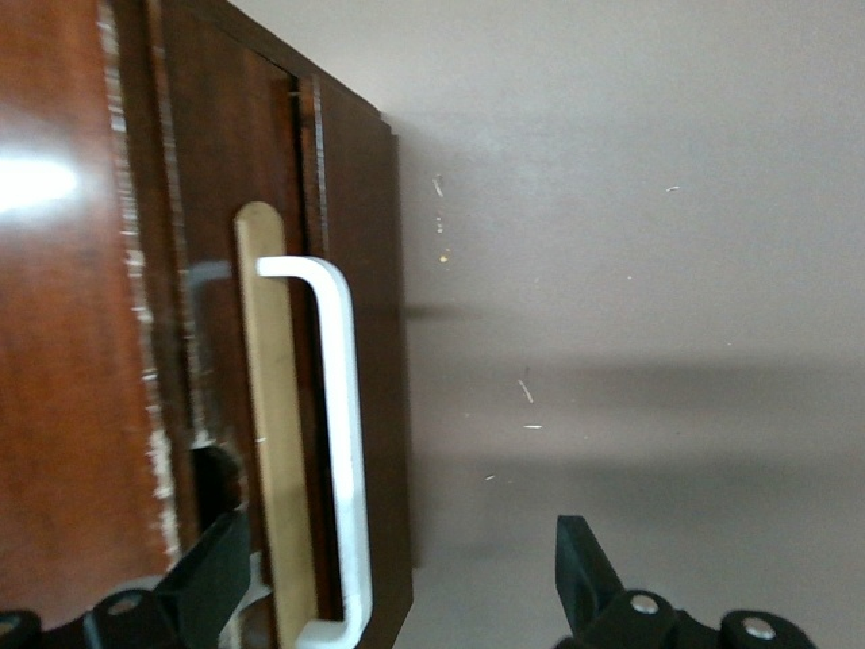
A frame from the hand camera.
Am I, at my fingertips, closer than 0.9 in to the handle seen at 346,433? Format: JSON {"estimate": false}
